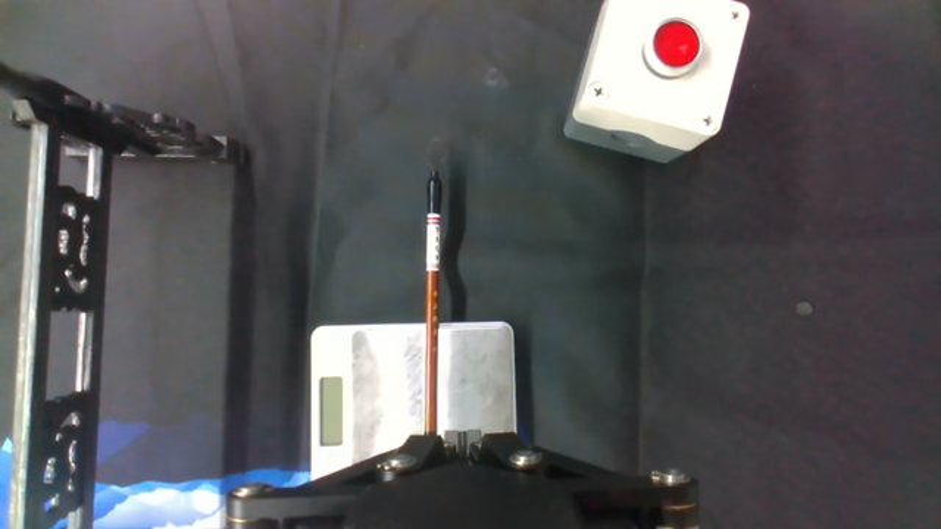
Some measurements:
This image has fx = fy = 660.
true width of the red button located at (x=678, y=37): 24 mm
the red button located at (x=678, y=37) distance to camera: 343 mm
